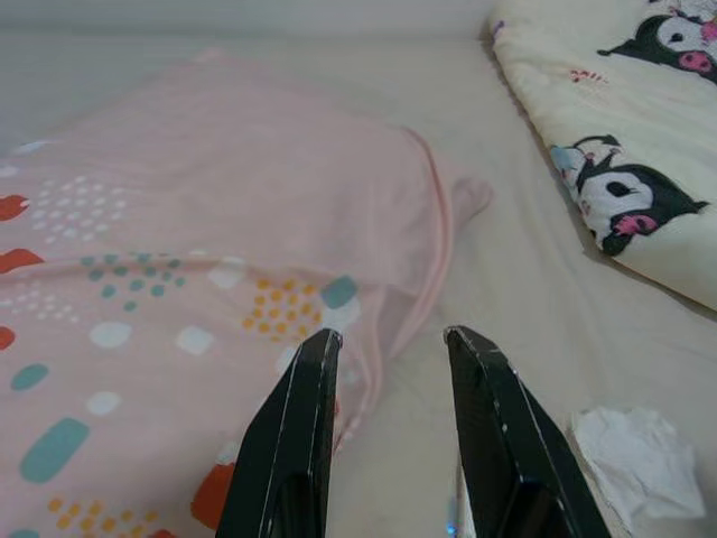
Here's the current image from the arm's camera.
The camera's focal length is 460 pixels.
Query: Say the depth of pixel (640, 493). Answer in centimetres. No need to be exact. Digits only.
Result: 35
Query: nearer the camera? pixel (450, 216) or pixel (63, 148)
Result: pixel (63, 148)
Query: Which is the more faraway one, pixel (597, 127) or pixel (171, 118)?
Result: pixel (597, 127)
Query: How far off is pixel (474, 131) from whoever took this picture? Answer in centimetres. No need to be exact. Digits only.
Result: 64
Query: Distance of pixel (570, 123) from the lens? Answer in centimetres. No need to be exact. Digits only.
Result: 58
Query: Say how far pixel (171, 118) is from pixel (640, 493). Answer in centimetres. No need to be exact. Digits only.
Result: 48
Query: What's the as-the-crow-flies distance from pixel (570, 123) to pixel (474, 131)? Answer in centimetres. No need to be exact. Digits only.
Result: 12
